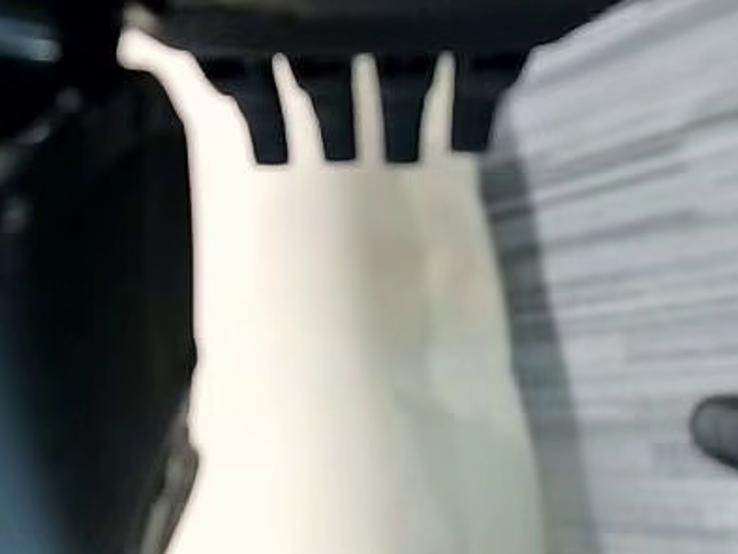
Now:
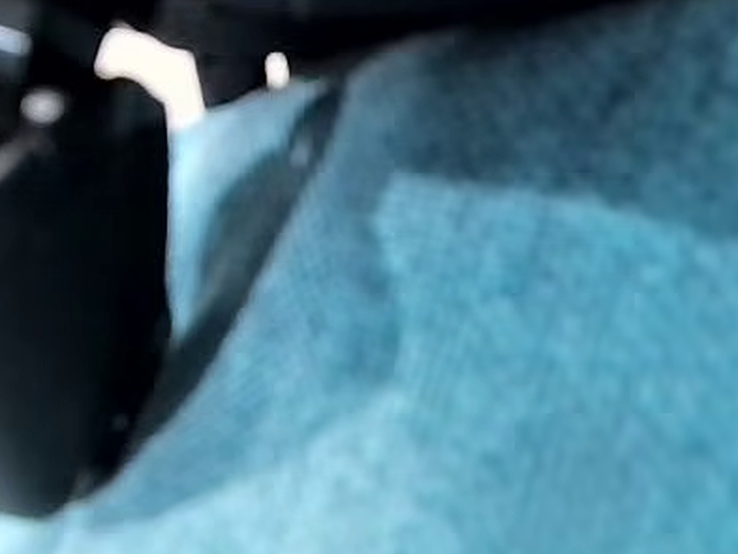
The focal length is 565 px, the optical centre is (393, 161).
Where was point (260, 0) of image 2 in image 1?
on the gripper
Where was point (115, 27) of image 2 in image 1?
on the gripper
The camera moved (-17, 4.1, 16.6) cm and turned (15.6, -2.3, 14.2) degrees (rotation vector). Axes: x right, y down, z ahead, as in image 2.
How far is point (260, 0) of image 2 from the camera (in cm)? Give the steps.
In image 1: it moves with the camera, so can't triangulate
Depth ≈ 7.3 cm
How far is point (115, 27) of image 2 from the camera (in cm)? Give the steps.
In image 1: it moves with the camera, so can't triangulate
Depth ≈ 7.8 cm
